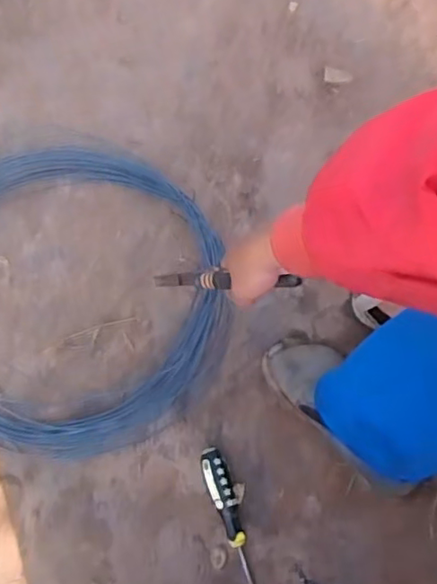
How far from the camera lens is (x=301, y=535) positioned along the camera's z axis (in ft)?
2.327

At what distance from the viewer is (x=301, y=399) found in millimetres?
717

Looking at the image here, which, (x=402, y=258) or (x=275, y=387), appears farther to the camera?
(x=275, y=387)

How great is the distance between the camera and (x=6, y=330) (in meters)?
0.764

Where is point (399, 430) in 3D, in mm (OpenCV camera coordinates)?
(167, 127, 557)

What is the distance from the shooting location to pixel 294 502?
0.719 metres

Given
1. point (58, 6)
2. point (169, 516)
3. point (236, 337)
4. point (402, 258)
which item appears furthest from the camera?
point (58, 6)

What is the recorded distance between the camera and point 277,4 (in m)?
1.017

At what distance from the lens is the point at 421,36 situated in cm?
100.1

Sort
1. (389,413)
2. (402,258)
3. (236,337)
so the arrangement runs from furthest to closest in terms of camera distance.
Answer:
(236,337) > (389,413) > (402,258)

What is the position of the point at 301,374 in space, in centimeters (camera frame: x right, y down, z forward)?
(10.2, 9.9, 72.9)

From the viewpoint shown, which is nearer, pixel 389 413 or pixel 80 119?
pixel 389 413

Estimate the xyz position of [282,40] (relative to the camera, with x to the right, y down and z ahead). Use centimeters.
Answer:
(11.0, -43.3, 99.1)

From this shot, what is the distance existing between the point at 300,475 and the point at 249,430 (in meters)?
0.080

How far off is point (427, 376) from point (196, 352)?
1.085 ft

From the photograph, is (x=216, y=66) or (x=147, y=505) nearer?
(x=147, y=505)

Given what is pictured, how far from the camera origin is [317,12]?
3.317ft

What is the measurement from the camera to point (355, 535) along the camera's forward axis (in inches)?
27.92

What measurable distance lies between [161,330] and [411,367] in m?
0.368

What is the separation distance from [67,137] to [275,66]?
366 millimetres

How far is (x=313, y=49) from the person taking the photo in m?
0.984

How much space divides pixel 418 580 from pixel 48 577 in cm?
42.2

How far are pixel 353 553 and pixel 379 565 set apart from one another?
0.031 metres
